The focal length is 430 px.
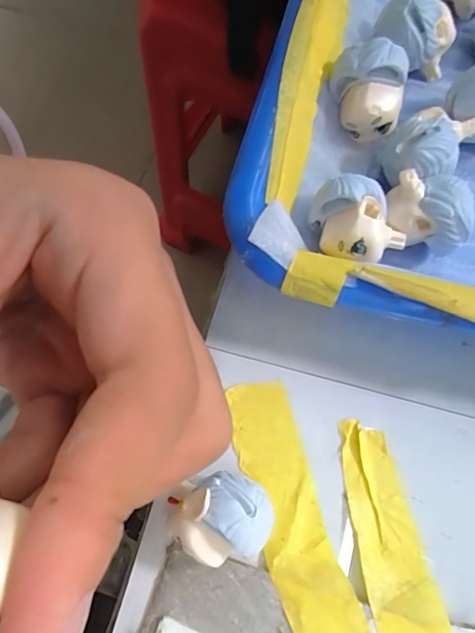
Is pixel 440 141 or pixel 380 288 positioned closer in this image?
pixel 380 288

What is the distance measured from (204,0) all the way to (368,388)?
0.583 meters

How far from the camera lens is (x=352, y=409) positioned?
0.134m

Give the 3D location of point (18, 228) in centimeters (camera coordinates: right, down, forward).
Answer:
(-3.9, -1.5, 8.3)

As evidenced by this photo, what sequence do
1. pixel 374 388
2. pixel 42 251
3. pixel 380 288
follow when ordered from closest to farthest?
pixel 42 251 → pixel 380 288 → pixel 374 388

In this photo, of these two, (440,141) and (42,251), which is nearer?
(42,251)

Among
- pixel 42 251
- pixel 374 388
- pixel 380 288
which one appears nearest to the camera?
pixel 42 251

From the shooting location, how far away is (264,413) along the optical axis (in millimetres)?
133

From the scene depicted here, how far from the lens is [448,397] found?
13.2 centimetres

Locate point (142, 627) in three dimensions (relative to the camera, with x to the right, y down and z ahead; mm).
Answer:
(-26, 88, 114)

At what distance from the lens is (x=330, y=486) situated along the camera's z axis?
126 mm

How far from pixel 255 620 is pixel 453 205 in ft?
0.429

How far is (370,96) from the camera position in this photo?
5.54 inches

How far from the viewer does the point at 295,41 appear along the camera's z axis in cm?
14.5

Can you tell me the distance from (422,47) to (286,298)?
10.5cm

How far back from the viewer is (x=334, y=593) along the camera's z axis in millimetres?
112

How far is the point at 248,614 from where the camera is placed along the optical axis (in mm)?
112

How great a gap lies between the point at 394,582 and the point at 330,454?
0.040 metres

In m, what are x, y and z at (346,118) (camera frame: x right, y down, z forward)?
(0.036, -0.063, 0.147)

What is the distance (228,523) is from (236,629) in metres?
0.036

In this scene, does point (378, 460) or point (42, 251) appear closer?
point (42, 251)

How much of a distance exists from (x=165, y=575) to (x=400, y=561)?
0.226ft

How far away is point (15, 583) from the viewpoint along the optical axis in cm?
5.4
